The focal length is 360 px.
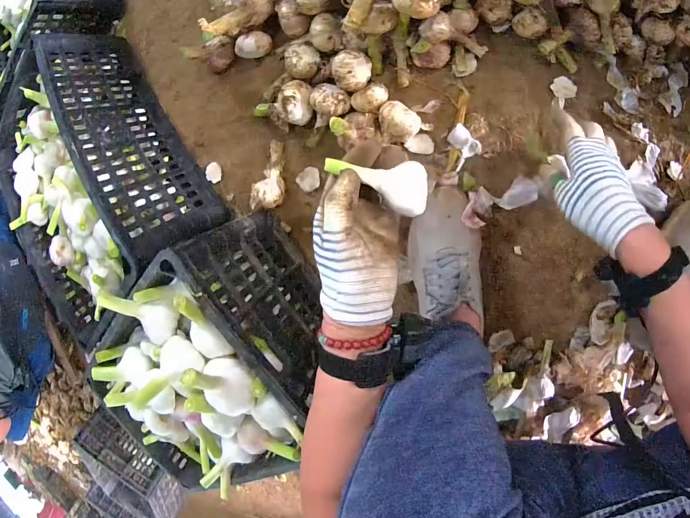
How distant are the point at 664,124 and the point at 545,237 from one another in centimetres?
26.4

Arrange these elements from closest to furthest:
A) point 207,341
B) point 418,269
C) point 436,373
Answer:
point 436,373 → point 207,341 → point 418,269

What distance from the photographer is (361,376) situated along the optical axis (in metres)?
0.312

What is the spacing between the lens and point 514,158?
42.1cm

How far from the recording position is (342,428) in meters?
0.304

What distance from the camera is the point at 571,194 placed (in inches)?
10.89

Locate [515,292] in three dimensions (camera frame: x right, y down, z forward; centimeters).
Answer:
(24.7, 5.0, 48.4)

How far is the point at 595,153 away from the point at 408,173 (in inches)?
7.26

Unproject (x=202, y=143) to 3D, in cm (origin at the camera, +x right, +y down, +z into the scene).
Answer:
(-24.1, -18.3, 54.3)

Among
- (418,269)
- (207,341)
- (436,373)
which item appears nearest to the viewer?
(436,373)

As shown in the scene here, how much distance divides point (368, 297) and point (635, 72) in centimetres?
45.8

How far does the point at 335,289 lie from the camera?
0.291 m

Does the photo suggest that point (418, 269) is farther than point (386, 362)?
Yes

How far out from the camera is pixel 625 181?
25.0cm

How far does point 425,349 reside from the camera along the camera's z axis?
13.30 inches

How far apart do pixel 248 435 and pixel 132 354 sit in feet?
0.649

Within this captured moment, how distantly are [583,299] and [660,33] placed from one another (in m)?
0.412

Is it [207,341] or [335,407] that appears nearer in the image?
[335,407]

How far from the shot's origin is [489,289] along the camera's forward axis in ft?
1.624

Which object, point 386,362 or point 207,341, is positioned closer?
point 386,362

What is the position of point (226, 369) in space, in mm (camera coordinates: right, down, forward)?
(-135, 120, 372)

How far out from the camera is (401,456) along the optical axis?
20.6cm

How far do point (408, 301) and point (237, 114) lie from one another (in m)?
0.391
